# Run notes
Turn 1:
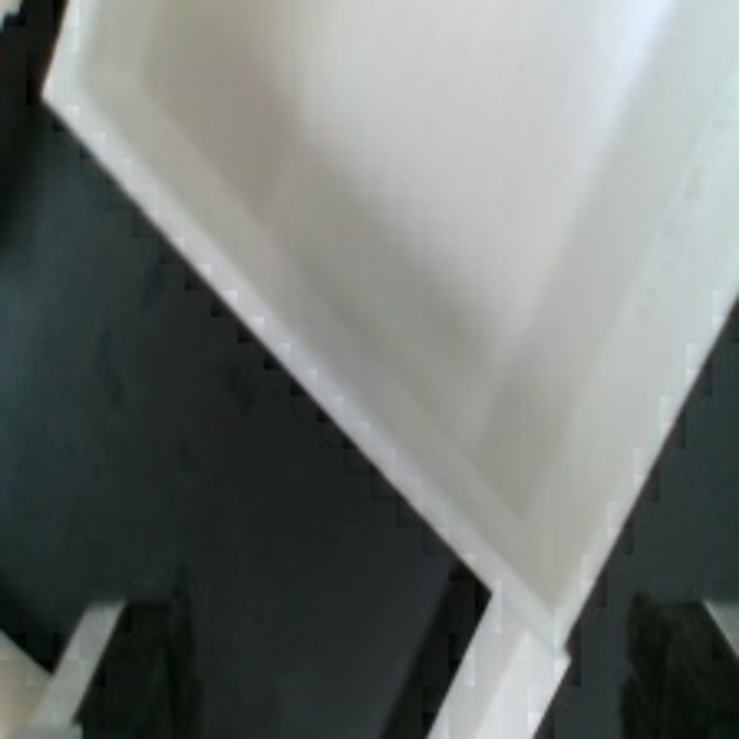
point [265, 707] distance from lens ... 25.1 cm
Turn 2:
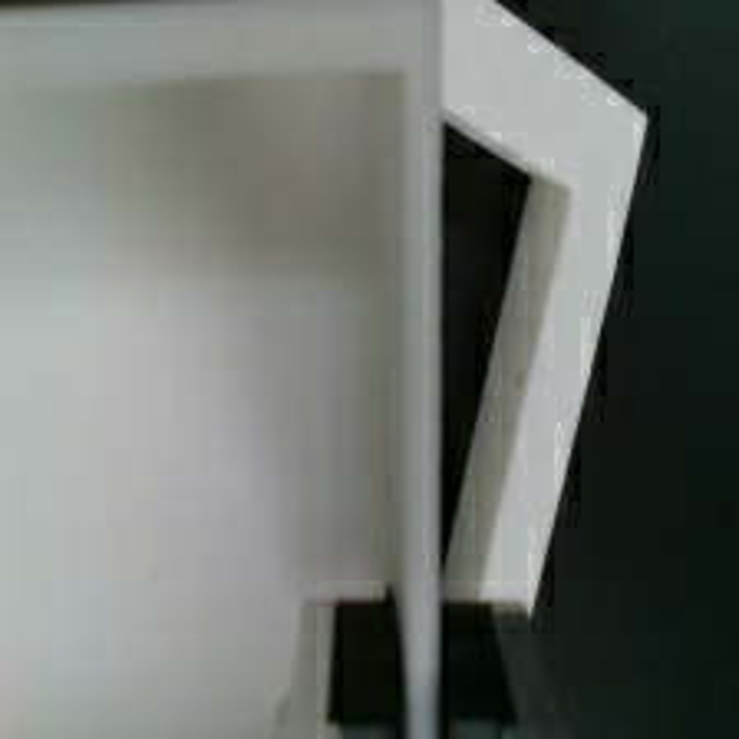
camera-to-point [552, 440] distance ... 17.7 cm
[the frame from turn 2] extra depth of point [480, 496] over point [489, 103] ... 3.5 cm
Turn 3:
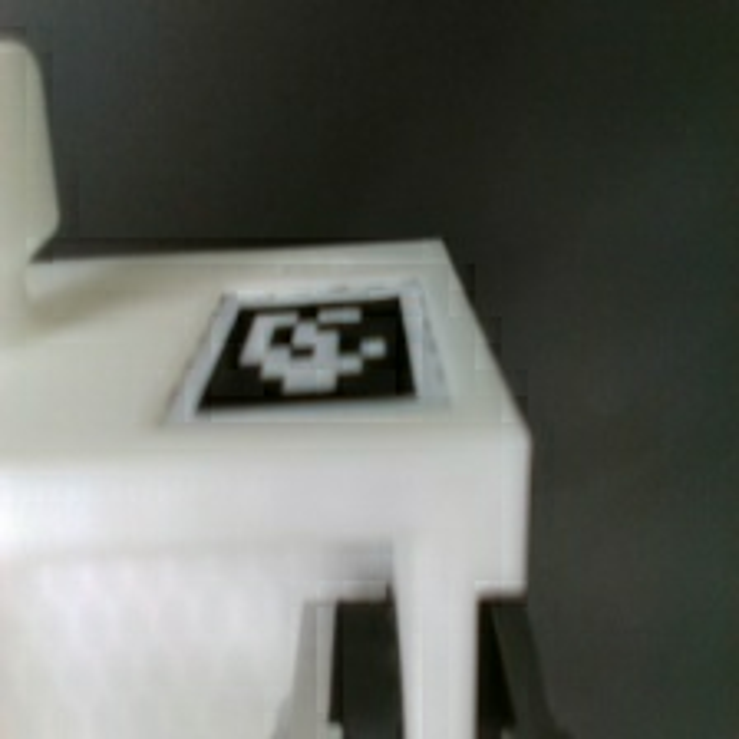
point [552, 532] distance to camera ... 14.7 cm
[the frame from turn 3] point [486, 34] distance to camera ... 12.1 cm
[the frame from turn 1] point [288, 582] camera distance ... 24.1 cm
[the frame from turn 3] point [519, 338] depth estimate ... 13.5 cm
